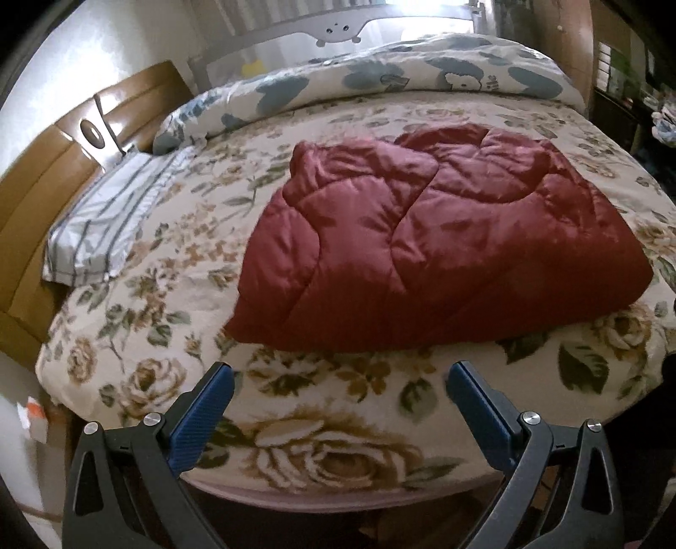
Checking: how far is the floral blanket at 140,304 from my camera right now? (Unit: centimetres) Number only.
39.5
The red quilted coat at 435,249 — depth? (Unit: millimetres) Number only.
206
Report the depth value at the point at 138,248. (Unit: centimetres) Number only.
52.6
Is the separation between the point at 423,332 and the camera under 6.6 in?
no
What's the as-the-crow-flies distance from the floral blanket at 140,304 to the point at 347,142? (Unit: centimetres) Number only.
46.1
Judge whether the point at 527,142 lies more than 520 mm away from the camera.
no
